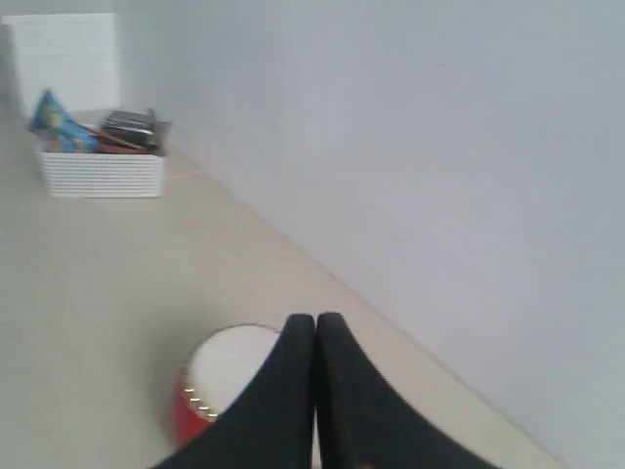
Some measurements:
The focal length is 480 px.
Query: Where in the image do you see the drum, and how far from the camera (in centimeters)? Not visible? Then just say none.
Result: x=219, y=381, 45 centimeters
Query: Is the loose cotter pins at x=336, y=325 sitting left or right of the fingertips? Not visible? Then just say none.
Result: none
